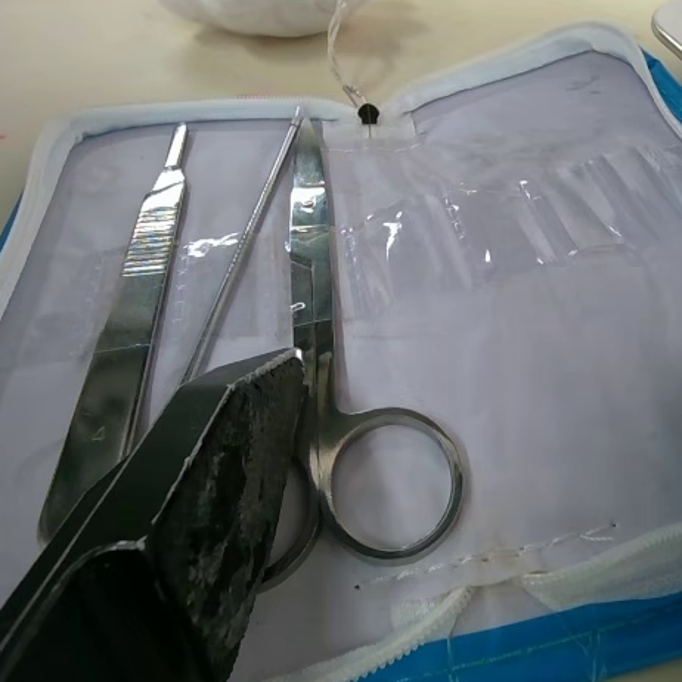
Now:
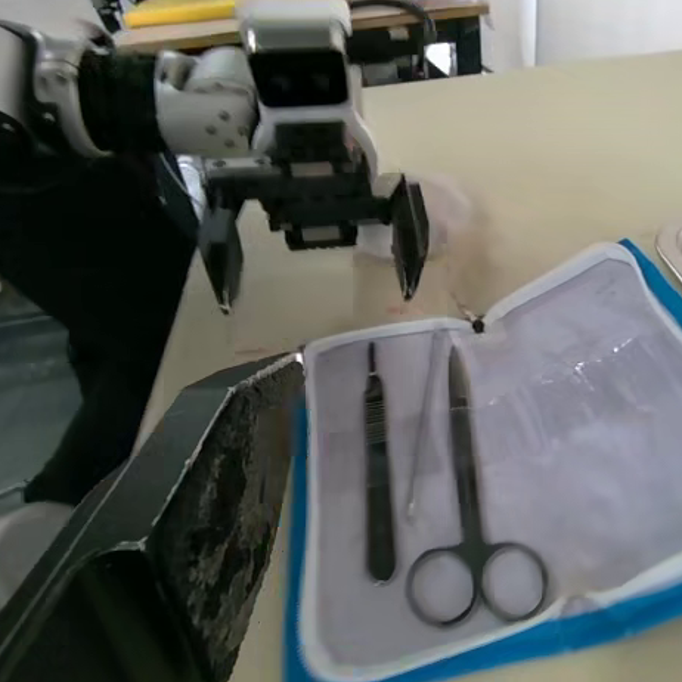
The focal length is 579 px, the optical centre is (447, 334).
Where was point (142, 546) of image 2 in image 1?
on the gripper
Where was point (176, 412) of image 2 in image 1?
on the gripper
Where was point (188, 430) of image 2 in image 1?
on the gripper
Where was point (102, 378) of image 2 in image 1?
out of view
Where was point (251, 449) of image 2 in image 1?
on the gripper
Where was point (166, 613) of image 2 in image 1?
on the gripper
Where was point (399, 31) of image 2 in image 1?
out of view
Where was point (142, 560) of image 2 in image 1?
on the gripper
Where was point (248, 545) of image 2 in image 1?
on the gripper
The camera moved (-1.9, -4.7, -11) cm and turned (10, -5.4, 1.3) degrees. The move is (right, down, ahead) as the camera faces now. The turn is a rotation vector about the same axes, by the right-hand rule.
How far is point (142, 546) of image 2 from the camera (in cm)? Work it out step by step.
In image 1: it moves with the camera, so can't triangulate
Depth ≈ 5.4 cm
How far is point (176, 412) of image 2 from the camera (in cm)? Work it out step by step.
In image 1: it moves with the camera, so can't triangulate
Depth ≈ 6.9 cm
